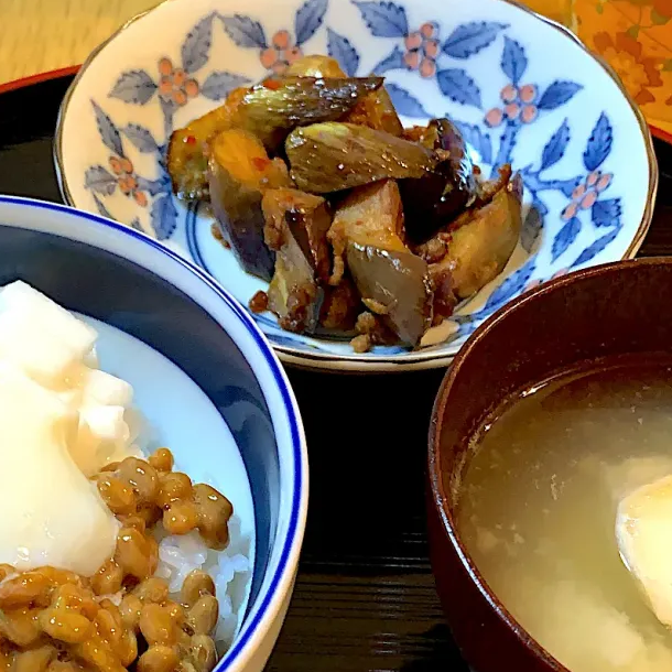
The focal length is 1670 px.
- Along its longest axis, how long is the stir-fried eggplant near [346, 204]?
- approx. 8.8 centimetres
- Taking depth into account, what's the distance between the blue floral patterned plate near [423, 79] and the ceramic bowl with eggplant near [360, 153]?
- approx. 6.6 centimetres
